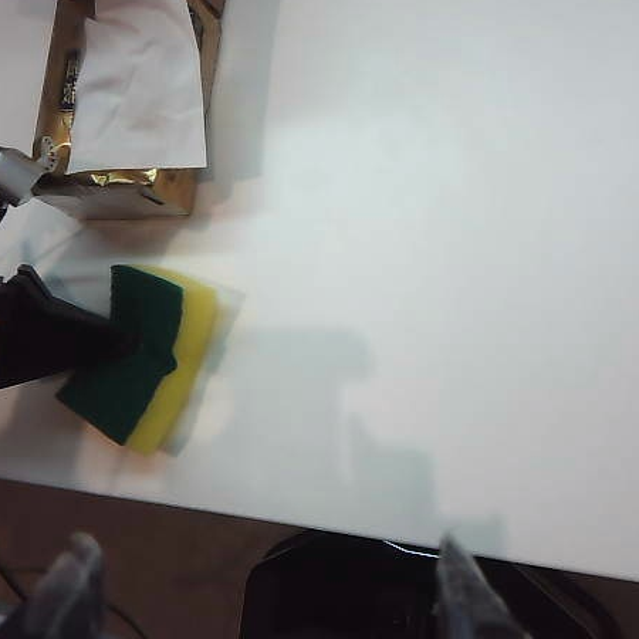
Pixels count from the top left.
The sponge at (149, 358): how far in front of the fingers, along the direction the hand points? 24.2 cm more.
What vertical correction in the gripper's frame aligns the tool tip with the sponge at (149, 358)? You'd move 14.9 cm down.
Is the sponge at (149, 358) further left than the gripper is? Yes.
